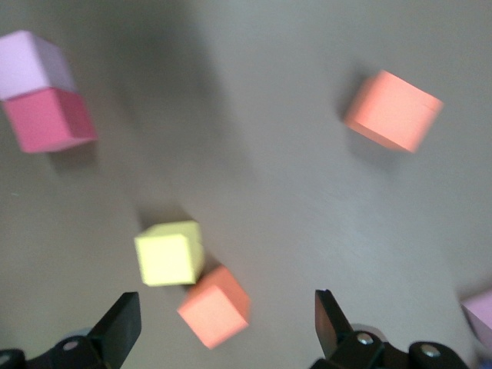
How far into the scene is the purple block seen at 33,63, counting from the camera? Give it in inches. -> 13.0 inches
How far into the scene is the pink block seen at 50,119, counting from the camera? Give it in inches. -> 13.3 inches
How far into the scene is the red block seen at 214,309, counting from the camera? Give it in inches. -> 14.1 inches
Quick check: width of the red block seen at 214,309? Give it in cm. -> 7.9 centimeters
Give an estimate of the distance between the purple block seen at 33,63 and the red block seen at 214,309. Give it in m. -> 0.351 meters
